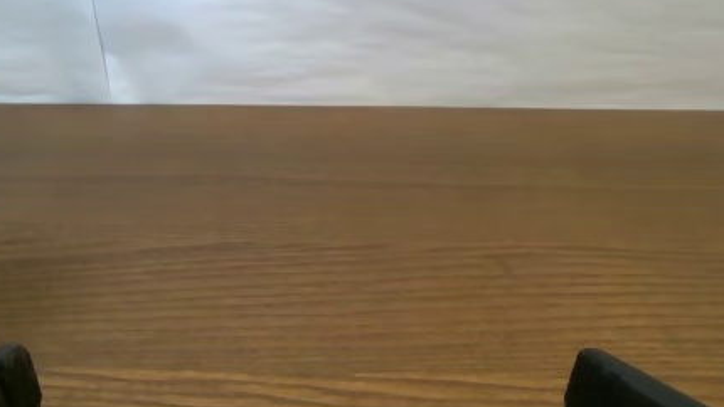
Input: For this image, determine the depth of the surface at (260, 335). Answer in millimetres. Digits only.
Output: 334
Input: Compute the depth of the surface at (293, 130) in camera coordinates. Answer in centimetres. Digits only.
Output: 57.8
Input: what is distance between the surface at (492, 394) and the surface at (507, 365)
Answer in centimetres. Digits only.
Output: 2.5
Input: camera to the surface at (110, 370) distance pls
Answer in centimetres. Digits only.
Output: 30.0
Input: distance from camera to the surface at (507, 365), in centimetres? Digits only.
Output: 33.2
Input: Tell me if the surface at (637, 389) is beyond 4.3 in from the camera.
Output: nope
